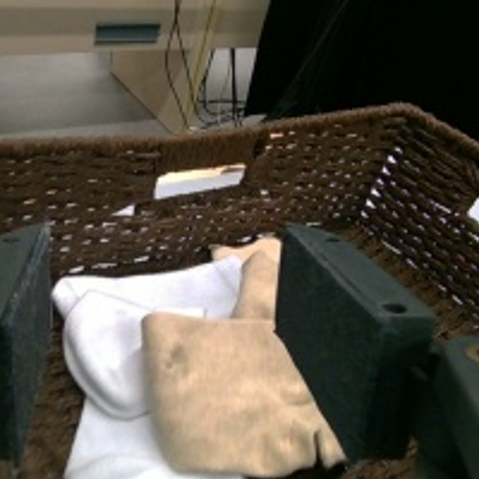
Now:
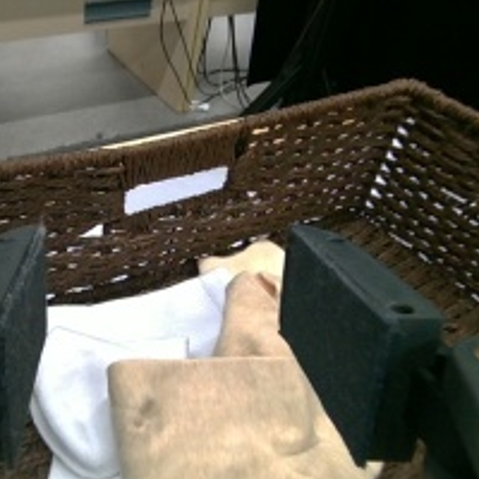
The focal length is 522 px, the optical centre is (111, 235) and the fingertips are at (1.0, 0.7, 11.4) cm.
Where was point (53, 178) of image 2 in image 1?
[100, 157]
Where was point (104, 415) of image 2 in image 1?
[134, 363]
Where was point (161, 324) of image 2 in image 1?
[181, 297]
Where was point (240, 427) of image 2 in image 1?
[253, 379]
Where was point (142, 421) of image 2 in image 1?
[171, 364]
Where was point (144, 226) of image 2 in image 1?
[170, 210]
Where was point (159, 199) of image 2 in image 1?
[184, 188]
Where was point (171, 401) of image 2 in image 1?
[195, 351]
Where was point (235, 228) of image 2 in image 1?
[247, 222]
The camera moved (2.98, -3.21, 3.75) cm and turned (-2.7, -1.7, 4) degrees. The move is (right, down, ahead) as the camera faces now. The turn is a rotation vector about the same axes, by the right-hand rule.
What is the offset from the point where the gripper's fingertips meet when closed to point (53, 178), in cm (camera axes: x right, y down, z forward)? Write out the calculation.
In image 1: (100, 157)
Lens distortion: small
Without the rotation = (100, 157) rotated by (2.7, 1.7, -4) degrees = (109, 132)
Shift in x = 109 - 53 = 56 px
Pixels from centre = 109 - 111 = -2 px
Depth = (focal length · move right - pixels from centre · move ahead) / shift = (522 · 2.98 - (-2) · 3.75) / 56 = (1555.56 - (-7.5)) / 56 = 1563.06 / 56 = 27.9 cm
Right of the camera = (x - centre x) · depth / focal length = (53 - 111) · 27.9 / 522 = -3.1 cm
Down from the camera = (y - centre y) · depth / focal length = (178 - 235) · 27.9 / 522 = -3.0 cm
From the fingertips = (right, down, depth) - fingertips = (-3.1, -3.0, 27.9) - (1.0, 0.7, 11.4) = (-4.1, -3.7, 16.5) cm
Between the fingers? no
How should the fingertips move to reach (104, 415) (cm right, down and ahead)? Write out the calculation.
In image 1: (134, 363)
Lens distortion: small
Without the rotation = (134, 363) rotated by (2.7, 1.7, -4) degrees = (157, 335)
Shift in y = 335 - 415 = -80 px
Pixels from centre = 335 - 235 = 100 px
Depth = (focal length · move down - pixels from centre · move ahead) / shift = (522 · (-3.21) - 100 · 3.75) / (-80) = (-1675.62 - 375) / (-80) = -2050.62 / (-80) = 25.6 cm
Right of the camera = (x - centre x) · depth / focal length = (104 - 111) · 25.6 / 522 = -0.3 cm
Down from the camera = (y - centre y) · depth / focal length = (415 - 235) · 25.6 / 522 = 8.8 cm
From the fingertips = (right, down, depth) - fingertips = (-0.3, 8.8, 25.6) - (1.0, 0.7, 11.4) = (-1.3, 8.1, 14.2) cm
Between the fingers? no
